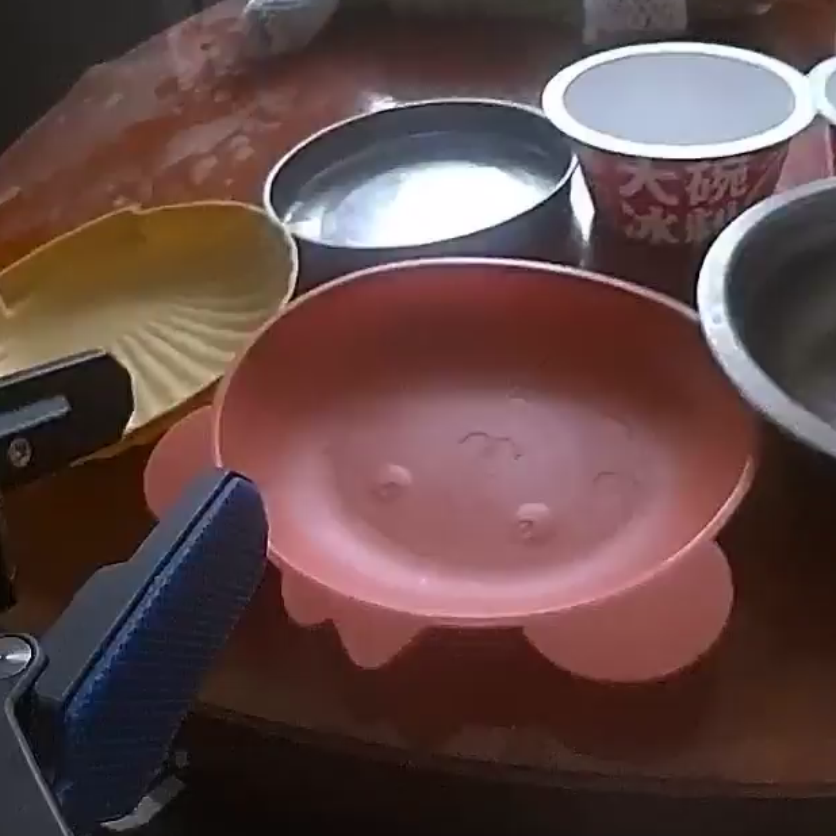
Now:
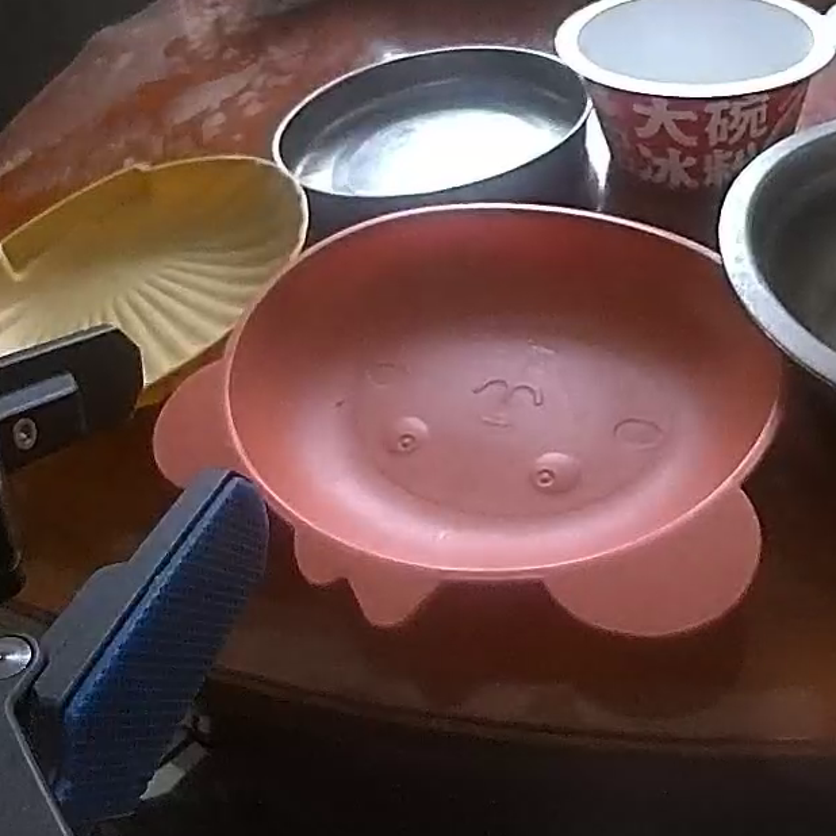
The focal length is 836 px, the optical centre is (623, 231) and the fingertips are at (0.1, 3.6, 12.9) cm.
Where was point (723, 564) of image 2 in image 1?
[696, 613]
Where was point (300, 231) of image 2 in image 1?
[290, 280]
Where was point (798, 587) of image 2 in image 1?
[768, 640]
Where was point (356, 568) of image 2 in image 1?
[341, 611]
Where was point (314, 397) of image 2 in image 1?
[301, 442]
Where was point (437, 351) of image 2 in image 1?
[422, 401]
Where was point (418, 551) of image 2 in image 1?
[401, 596]
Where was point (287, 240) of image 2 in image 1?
[277, 288]
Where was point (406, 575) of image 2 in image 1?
[389, 619]
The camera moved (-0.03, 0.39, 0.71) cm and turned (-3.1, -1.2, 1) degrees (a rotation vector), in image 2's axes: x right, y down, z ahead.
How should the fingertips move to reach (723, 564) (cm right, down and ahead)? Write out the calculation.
In image 1: (696, 613)
Lens distortion: too large to triangulate
Depth by eye ≈ 16.3 cm
Right of the camera ≈ 2.1 cm
Down from the camera ≈ 6.9 cm
Offset = (right, down, depth) − fingertips = (2.1, 6.9, 16.3) − (0.1, 3.6, 12.9) = (2.0, 3.3, 3.4) cm
Between the fingers? no
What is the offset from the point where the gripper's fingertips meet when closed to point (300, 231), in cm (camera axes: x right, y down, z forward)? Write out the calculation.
In image 1: (290, 280)
Lens distortion: too large to triangulate
Depth by eye ≈ 26.7 cm
Right of the camera ≈ -10.9 cm
Down from the camera ≈ 0.0 cm
Offset = (right, down, depth) − fingertips = (-10.9, 0.0, 26.7) − (0.1, 3.6, 12.9) = (-11.0, -3.6, 13.8) cm
Between the fingers? no
